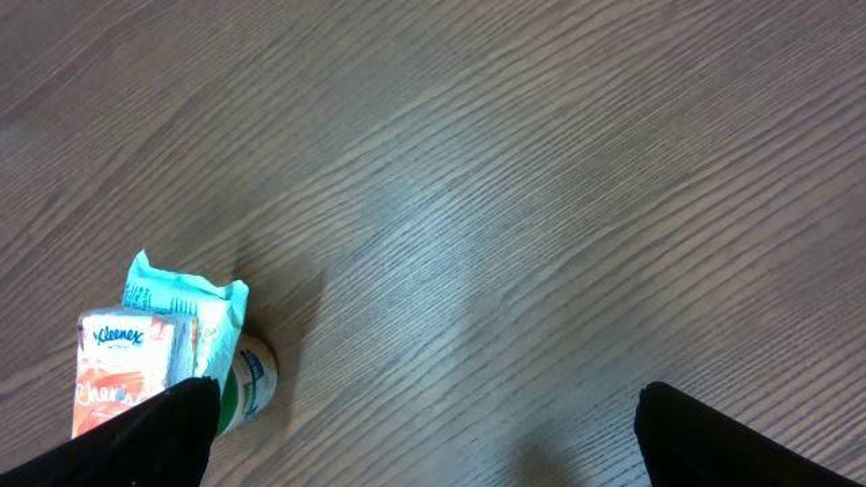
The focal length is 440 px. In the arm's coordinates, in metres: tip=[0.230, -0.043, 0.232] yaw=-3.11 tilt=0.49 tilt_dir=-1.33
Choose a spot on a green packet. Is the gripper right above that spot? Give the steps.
Green packet: at (164, 291)
Spot straight below the gripper: (465, 303)
Offset right in the picture: about -0.170 m
Offset up in the picture: about 0.012 m
Picture right, in the arm's axes = (cos(yaw), sin(yaw)) = (cos(-3.11), sin(-3.11)) = (-1.000, -0.032)
Picture up, in the arm's axes = (-sin(yaw), cos(yaw)) = (0.032, -1.000)
Move = offset right * picture right + offset up * picture up = -0.170 * (-1.000, -0.032) + 0.012 * (0.032, -1.000) = (0.170, -0.007) m
New position = tip + move = (0.230, -0.043) + (0.170, -0.007) = (0.400, -0.050) m
Distance to move = sqrt(0.170^2 + (-0.007)^2) = 0.170 m
Lined up (within 0.02 m)? 0.170 >= 0.02, so no
